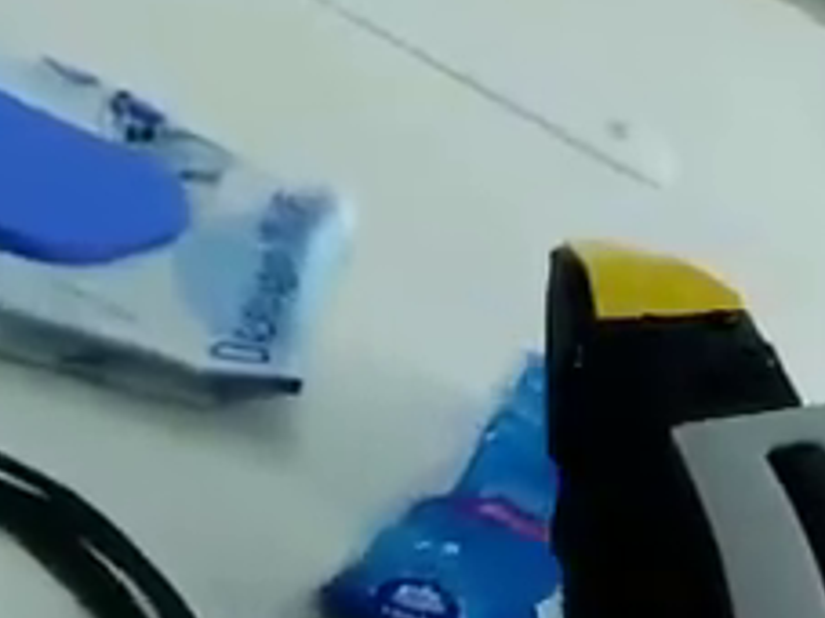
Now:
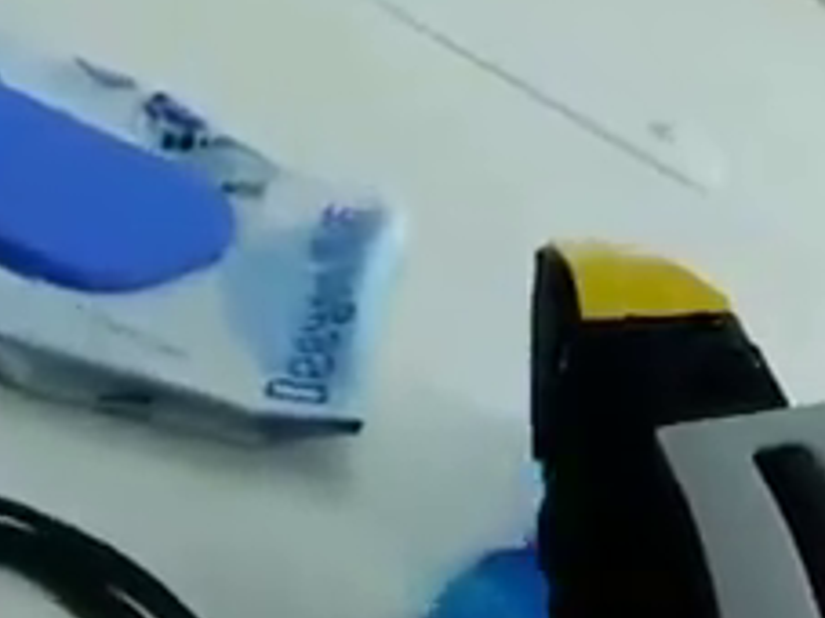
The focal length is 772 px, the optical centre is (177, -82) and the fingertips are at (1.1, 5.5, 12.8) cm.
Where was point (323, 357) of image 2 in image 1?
[267, 323]
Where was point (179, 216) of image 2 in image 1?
[139, 199]
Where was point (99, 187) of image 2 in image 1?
[66, 172]
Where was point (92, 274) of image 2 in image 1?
[57, 248]
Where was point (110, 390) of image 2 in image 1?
[72, 352]
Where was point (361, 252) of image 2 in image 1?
[307, 234]
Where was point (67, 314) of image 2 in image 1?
[33, 281]
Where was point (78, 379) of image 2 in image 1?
[43, 342]
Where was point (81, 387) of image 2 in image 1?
[46, 349]
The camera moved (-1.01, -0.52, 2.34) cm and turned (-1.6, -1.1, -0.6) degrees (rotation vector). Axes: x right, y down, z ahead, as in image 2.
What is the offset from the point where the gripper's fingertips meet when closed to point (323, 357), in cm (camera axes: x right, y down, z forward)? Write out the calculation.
In image 1: (267, 323)
Lens distortion: too large to triangulate
Depth ≈ 17.9 cm
Right of the camera ≈ 3.9 cm
Down from the camera ≈ 11.7 cm
Offset = (right, down, depth) − fingertips = (3.9, 11.7, 17.9) − (1.1, 5.5, 12.8) = (2.8, 6.2, 5.1) cm
Would closing now pinch that exact spot? no
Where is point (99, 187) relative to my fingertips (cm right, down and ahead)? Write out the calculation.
In image 1: (66, 172)
Lens distortion: small
Without the rotation = (66, 172) rotated by (1.6, 1.1, 0.6) degrees = (79, 147)
Parallax in y = 147 − 187 = -40 px
Pixels from centre = 147 − (-82) = 229 px
Depth = (focal length × move down − pixels from centre × move ahead) / parallax = (772 × (-0.52) − 229 × 2.34) / (-40) = (-401.44 − 535.86) / (-40) = -937.3 / (-40) = 23.4 cm
Right of the camera ≈ -2.5 cm
Down from the camera ≈ 8.6 cm
Offset = (right, down, depth) − fingertips = (-2.5, 8.6, 23.4) − (1.1, 5.5, 12.8) = (-3.6, 3.1, 10.6) cm
Would closing now pinch that exact spot? no
